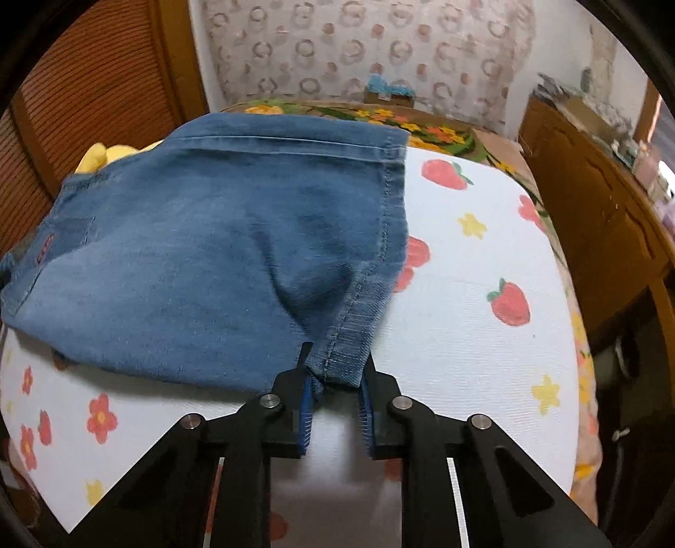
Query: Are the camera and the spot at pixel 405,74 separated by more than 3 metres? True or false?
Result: false
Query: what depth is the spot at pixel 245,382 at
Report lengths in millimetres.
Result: approximately 123 millimetres
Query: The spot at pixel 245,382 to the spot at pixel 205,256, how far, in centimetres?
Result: approximately 8.8 centimetres
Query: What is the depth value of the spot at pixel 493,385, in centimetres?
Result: approximately 14.6 centimetres
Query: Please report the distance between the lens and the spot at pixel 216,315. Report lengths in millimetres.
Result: approximately 140 millimetres
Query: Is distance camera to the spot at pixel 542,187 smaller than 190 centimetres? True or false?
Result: true
